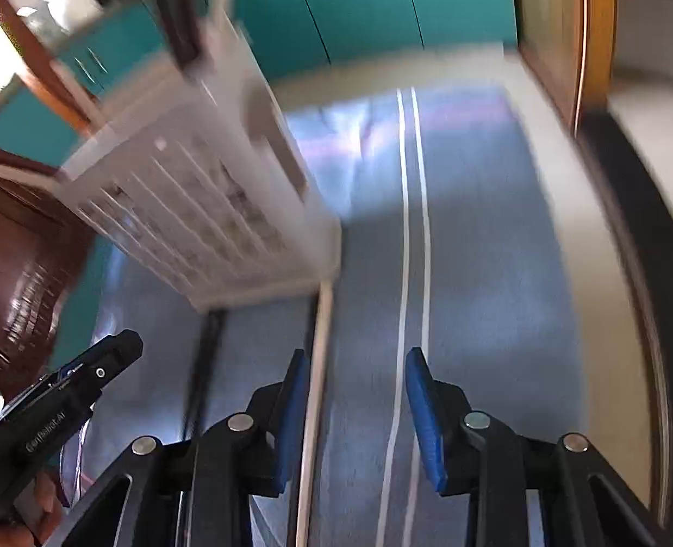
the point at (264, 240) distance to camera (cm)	18.2
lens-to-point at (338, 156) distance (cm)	29.4
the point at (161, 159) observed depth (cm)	12.7
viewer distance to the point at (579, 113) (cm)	70.7
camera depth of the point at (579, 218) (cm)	64.6
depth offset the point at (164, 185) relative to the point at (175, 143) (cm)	2.0
